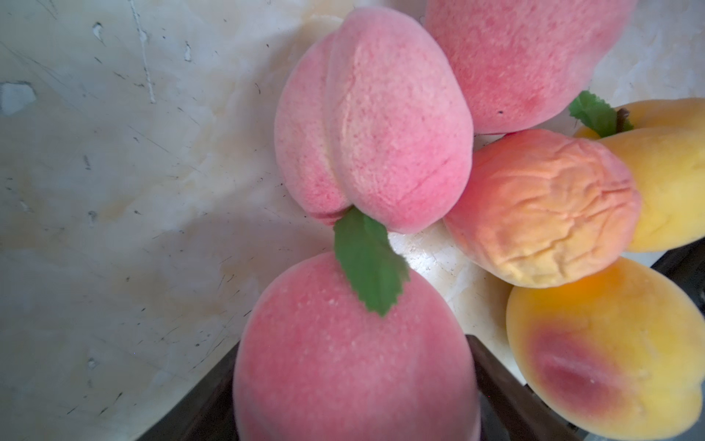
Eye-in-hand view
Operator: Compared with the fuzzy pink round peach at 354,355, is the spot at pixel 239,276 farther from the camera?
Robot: Yes
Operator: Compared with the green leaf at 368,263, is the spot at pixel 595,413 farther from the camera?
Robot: Yes
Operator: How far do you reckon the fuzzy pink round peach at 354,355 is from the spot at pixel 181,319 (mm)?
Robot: Somewhere around 98 mm.
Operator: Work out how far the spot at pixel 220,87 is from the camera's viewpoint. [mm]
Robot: Roughly 117 mm.
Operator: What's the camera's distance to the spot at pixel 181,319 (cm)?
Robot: Somewhere near 11.3 cm.
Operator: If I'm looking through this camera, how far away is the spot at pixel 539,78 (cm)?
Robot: Depth: 9.1 cm.
